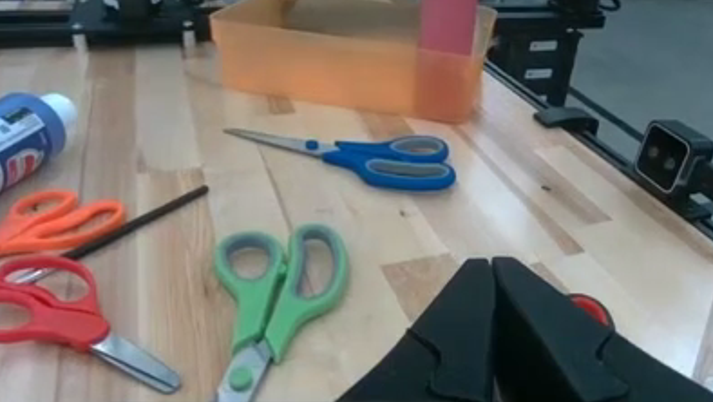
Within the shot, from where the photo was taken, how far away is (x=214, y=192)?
1.397ft

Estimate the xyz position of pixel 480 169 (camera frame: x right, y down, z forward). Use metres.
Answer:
(0.100, -0.026, 0.463)

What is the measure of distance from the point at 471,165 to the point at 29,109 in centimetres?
31.5

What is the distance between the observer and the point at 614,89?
273.9cm

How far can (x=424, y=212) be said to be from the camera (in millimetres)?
407

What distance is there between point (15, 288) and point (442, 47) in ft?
1.148

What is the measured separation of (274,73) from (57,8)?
34.4cm

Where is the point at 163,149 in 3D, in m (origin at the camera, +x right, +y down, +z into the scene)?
(-0.146, -0.041, 0.479)

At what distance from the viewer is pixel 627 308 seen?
32.6cm

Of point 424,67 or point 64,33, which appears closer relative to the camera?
point 424,67

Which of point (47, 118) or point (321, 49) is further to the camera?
point (321, 49)

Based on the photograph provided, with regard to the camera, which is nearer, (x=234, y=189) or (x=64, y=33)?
(x=234, y=189)

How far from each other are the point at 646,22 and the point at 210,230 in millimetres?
4211

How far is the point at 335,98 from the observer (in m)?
0.554

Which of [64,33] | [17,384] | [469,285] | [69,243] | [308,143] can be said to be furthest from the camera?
[64,33]

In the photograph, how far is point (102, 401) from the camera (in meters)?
0.278

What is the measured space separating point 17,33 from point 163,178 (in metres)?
0.343

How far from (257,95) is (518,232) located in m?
0.299

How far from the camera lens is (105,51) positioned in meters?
0.657

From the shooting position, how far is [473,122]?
1.764 ft

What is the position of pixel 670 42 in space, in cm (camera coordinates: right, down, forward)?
(198.3, -100.3, 342.3)

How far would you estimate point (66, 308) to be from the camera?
312 mm

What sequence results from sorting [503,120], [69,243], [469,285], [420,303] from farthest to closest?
1. [503,120]
2. [69,243]
3. [420,303]
4. [469,285]
